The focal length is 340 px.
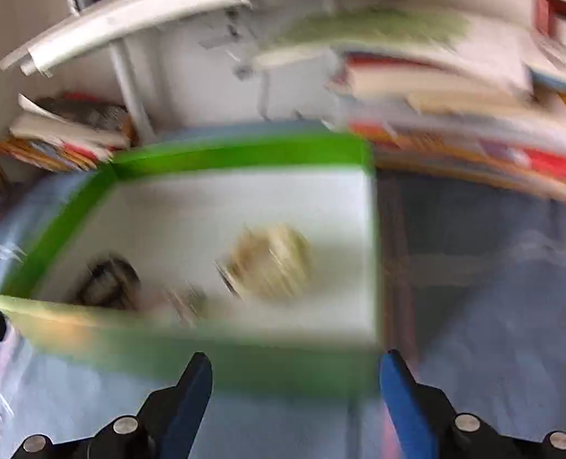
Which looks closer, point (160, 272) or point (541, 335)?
point (541, 335)

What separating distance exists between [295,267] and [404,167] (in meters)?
0.185

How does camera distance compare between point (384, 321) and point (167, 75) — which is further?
point (167, 75)

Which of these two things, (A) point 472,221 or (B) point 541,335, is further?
(A) point 472,221

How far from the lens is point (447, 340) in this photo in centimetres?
19.6

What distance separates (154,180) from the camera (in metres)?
0.348

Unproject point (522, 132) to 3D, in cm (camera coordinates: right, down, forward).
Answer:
(22.8, -10.2, 26.1)

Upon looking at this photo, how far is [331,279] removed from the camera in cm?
25.4

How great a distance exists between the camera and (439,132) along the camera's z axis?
0.297 metres

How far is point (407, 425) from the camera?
0.257 feet

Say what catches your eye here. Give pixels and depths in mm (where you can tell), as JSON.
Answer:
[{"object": "bracelet", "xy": [270, 261]}, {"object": "box", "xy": [248, 153], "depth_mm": 312}]

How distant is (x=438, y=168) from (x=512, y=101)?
4.31 inches

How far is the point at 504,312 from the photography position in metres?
0.201

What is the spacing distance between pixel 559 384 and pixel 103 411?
12.38 inches

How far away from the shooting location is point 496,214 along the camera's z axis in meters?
0.276

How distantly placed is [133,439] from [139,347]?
0.121 meters

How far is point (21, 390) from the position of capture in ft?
0.665

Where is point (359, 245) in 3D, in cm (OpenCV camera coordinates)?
(6.4, 1.3, 28.0)
